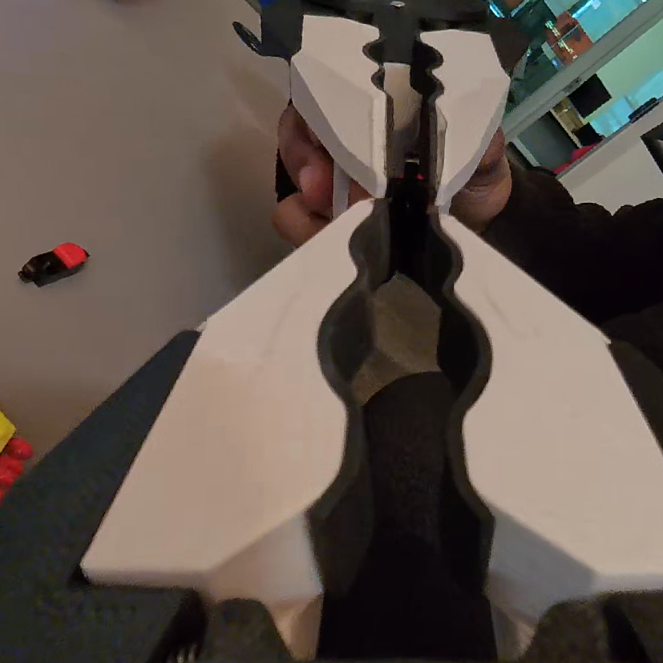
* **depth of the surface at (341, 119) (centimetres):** 15.7
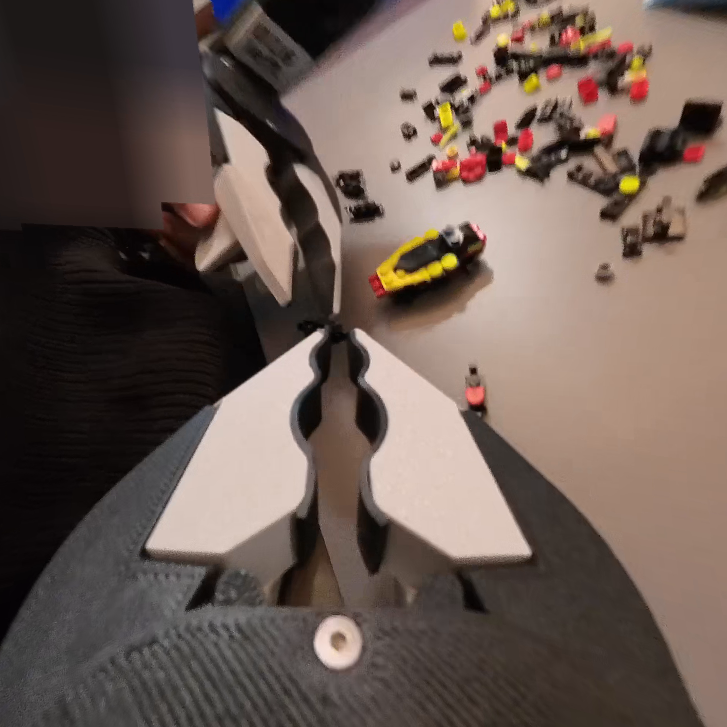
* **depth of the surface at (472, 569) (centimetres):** 6.3
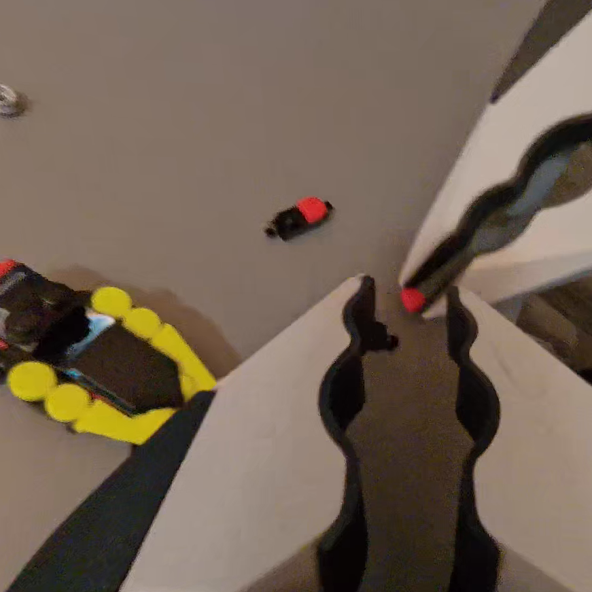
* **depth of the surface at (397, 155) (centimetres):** 23.0
